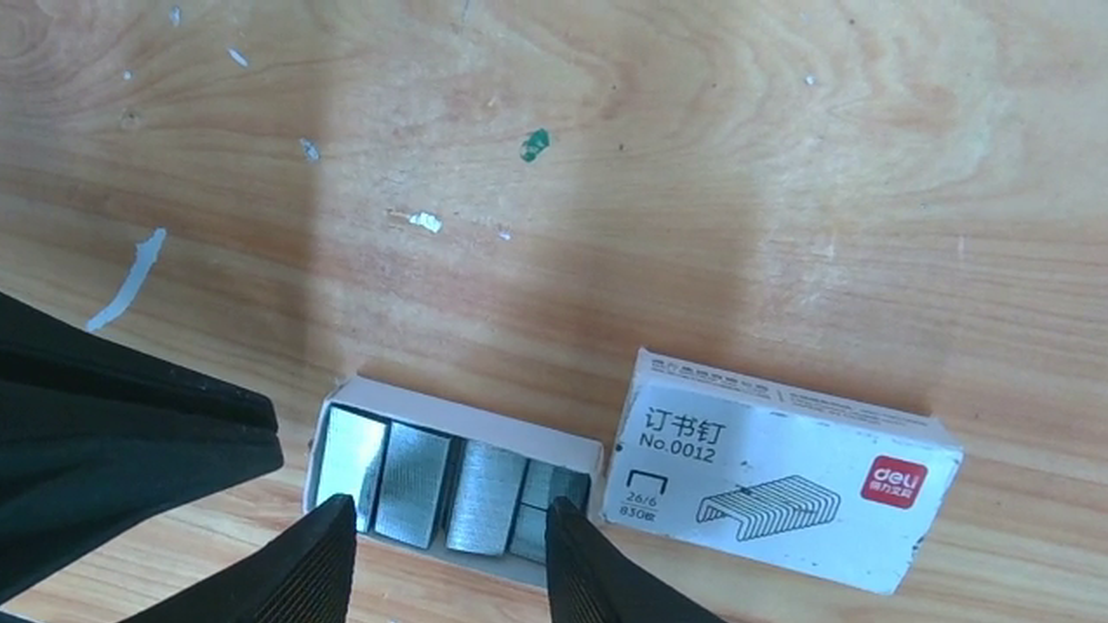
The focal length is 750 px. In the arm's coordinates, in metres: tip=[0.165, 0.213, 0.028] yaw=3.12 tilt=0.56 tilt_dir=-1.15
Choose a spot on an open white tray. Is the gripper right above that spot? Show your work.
Open white tray: at (454, 418)
Going straight down, the gripper lands at: (454, 502)
Error right in the picture ≈ -0.001 m
Error up in the picture ≈ 0.016 m
Picture right, in the arm's axes = (cos(yaw), sin(yaw)) = (cos(3.12), sin(3.12)) = (-1.000, 0.022)
Picture up, in the arm's axes = (-sin(yaw), cos(yaw)) = (-0.022, -1.000)
Move = error right · picture right + error up · picture up = -0.001 · (-1.000, 0.022) + 0.016 · (-0.022, -1.000) = (0.001, -0.016) m
New position = tip + move = (0.165, 0.213) + (0.001, -0.016) = (0.166, 0.197) m
Distance to move = √(0.001² + (-0.016)²) = 0.016 m
Lined up (within 0.02 m)? 0.016 < 0.02, so yes
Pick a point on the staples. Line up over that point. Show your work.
Staples: at (418, 486)
Going straight down, the gripper lands at: (454, 502)
Error right in the picture ≈ -0.007 m
Error up in the picture ≈ 0.004 m
Picture right, in the arm's axes = (cos(yaw), sin(yaw)) = (cos(3.12), sin(3.12)) = (-1.000, 0.022)
Picture up, in the arm's axes = (-sin(yaw), cos(yaw)) = (-0.022, -1.000)
Move = error right · picture right + error up · picture up = -0.007 · (-1.000, 0.022) + 0.004 · (-0.022, -1.000) = (0.007, -0.004) m
New position = tip + move = (0.165, 0.213) + (0.007, -0.004) = (0.172, 0.209) m
Distance to move = √(0.007² + (-0.004)²) = 0.008 m
Lined up before the move (within 0.02 m)? 0.008 < 0.02, so yes
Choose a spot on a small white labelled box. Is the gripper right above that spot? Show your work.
Small white labelled box: at (776, 472)
Going straight down, the gripper lands at: (454, 502)
Error right in the picture ≈ 0.060 m
Error up in the picture ≈ 0.016 m
Picture right, in the arm's axes = (cos(yaw), sin(yaw)) = (cos(3.12), sin(3.12)) = (-1.000, 0.022)
Picture up, in the arm's axes = (-sin(yaw), cos(yaw)) = (-0.022, -1.000)
Move = error right · picture right + error up · picture up = 0.060 · (-1.000, 0.022) + 0.016 · (-0.022, -1.000) = (-0.060, -0.015) m
New position = tip + move = (0.165, 0.213) + (-0.060, -0.015) = (0.105, 0.198) m
Distance to move = √((-0.060)² + (-0.015)²) = 0.062 m
Lined up (within 0.02 m)? 0.062 ≥ 0.02, so no
